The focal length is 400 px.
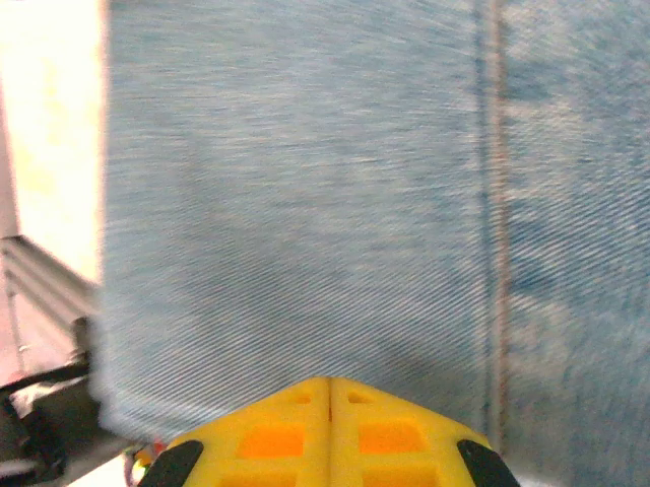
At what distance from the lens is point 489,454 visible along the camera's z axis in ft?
0.198

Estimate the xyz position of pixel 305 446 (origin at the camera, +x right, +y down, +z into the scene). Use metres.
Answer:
(-0.003, 0.032, 0.064)

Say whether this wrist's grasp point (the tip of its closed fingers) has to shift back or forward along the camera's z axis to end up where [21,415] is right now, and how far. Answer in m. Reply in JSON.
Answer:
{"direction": "forward", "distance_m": 0.167}

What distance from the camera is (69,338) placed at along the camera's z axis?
15.52 inches

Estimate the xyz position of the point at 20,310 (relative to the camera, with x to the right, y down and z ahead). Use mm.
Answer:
(-373, 77, 484)

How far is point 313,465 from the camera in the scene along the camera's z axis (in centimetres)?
5.8

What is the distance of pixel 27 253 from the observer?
429 mm

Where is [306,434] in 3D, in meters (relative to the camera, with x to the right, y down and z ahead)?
(-0.003, 0.032, 0.067)

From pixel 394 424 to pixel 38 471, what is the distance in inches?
10.40

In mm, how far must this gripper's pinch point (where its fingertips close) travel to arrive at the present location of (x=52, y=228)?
376

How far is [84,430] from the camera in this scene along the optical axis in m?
0.263

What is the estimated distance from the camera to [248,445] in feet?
0.231

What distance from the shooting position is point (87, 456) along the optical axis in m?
0.261

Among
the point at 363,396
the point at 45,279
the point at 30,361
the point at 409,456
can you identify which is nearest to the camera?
the point at 409,456

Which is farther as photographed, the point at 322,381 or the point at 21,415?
the point at 21,415

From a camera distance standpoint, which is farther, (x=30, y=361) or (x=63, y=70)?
(x=30, y=361)

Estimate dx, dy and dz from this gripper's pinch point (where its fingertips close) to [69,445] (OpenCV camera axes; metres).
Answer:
(-0.165, 0.092, 0.160)

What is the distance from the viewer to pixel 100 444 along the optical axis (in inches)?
10.51

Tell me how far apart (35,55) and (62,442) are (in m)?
0.294

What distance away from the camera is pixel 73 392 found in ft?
0.908

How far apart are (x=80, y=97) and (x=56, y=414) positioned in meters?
0.218

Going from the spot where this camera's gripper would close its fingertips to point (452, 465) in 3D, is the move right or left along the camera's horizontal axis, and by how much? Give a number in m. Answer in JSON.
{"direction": "right", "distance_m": 0.018}

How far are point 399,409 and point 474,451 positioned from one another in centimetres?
1.6

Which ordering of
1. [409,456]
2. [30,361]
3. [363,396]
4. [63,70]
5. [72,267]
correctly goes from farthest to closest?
1. [30,361]
2. [72,267]
3. [63,70]
4. [363,396]
5. [409,456]

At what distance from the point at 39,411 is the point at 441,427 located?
0.964 feet

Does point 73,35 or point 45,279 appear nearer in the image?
point 73,35

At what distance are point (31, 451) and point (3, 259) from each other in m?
0.348
